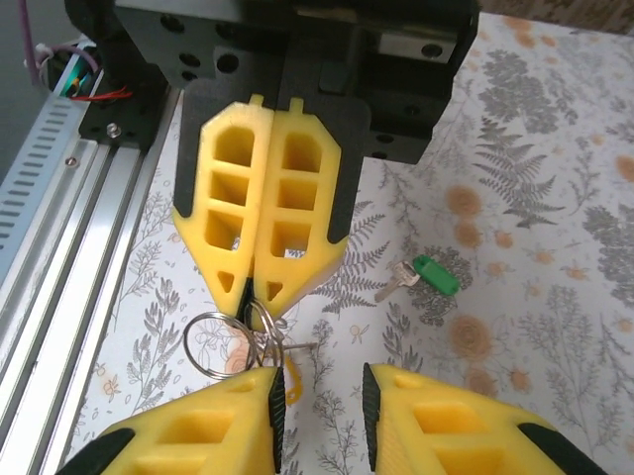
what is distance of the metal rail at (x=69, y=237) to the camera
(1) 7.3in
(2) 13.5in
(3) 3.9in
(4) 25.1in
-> 2
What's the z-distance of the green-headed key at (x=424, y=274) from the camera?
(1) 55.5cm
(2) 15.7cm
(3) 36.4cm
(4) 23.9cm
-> 3
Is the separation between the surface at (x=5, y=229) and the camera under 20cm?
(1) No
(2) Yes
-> 1
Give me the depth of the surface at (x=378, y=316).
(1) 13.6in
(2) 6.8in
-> 1
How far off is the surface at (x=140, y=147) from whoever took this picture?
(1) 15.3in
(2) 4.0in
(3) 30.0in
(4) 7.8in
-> 1
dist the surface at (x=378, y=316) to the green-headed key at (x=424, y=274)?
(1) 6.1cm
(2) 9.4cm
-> 1
